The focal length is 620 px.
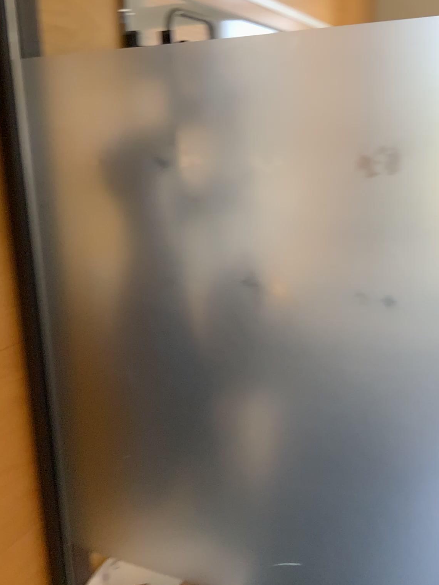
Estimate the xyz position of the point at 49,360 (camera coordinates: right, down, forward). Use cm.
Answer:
(-42, 17, 156)

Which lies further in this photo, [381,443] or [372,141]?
[381,443]

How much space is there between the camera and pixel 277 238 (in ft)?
3.93

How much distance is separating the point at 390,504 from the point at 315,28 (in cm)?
93

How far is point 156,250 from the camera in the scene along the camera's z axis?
4.52ft

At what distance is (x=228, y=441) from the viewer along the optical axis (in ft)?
4.59

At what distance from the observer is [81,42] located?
1.60 meters

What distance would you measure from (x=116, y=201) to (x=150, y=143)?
0.19m

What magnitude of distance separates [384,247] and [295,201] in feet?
0.62

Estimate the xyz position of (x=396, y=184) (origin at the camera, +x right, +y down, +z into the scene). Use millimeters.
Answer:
(312, -191, 1080)

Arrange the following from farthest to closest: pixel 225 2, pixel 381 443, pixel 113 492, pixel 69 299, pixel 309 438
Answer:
pixel 225 2, pixel 113 492, pixel 69 299, pixel 309 438, pixel 381 443

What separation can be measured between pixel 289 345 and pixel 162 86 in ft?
1.90

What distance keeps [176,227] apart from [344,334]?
410 mm

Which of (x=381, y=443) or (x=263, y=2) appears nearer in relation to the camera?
(x=381, y=443)

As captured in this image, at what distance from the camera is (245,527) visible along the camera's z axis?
1.43 m

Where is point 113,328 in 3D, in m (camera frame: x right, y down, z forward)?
(-0.25, 0.09, 1.49)

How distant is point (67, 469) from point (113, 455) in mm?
185

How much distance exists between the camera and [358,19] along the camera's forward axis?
3733 millimetres

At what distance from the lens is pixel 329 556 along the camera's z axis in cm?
134

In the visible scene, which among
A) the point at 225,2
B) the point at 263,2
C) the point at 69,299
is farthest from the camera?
the point at 263,2

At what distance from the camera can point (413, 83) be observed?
1.03m

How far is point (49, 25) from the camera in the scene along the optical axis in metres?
1.51

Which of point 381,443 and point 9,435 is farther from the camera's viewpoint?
point 9,435
